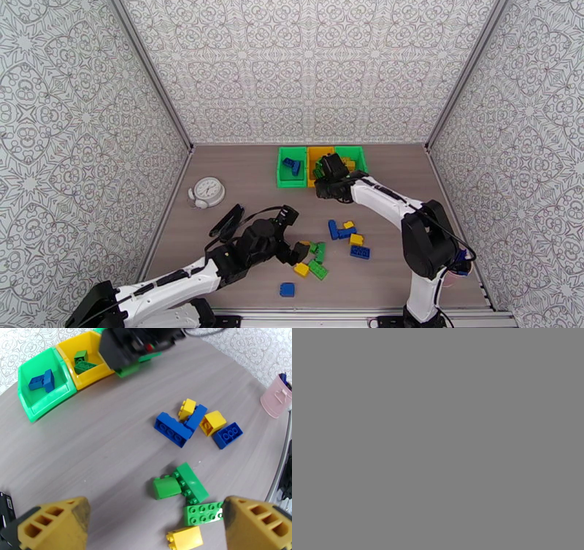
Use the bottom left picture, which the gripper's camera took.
The left/right gap between the gripper fingers and the pink cup located at [275, 401] measures 0.36 metres to the right.
In the pointing direction, the distance still to close between the jaws and the pink cup located at [275, 401] is 0.27 metres.
In the wrist camera image, the vertical offset of the pink cup located at [275, 401] from the gripper's pointing line is 0.02 metres up.
